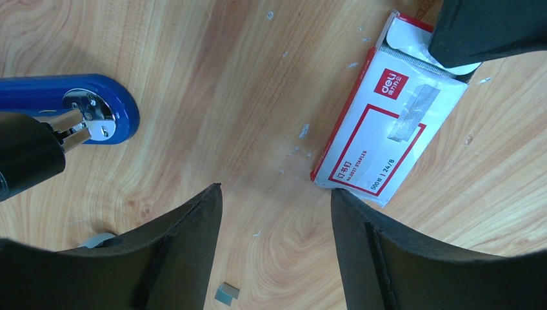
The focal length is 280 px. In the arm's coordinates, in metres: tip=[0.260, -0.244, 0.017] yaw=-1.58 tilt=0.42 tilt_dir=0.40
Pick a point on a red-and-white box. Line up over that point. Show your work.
Red-and-white box: pixel (407, 92)
Spot straight below the gripper: (278, 181)
Offset right in the image ~ 0.053 m
Offset up in the image ~ 0.057 m
Image right, in the arm's axes = (cos(yaw), sin(yaw)) = (cos(-1.58), sin(-1.58)) = (-0.009, -1.000)
Image up, in the arm's axes = (-sin(yaw), cos(yaw)) = (1.000, -0.009)
Move = offset right * image right + offset up * image up = 0.053 * (-0.009, -1.000) + 0.057 * (1.000, -0.009) = (0.057, -0.054) m
Goal = tip + move = (0.260, -0.244) + (0.057, -0.054) = (0.317, -0.298) m
Length of the move = sqrt(0.057**2 + (-0.054)**2) = 0.079 m
Lined up already (within 0.02 m)? 0.079 >= 0.02, so no
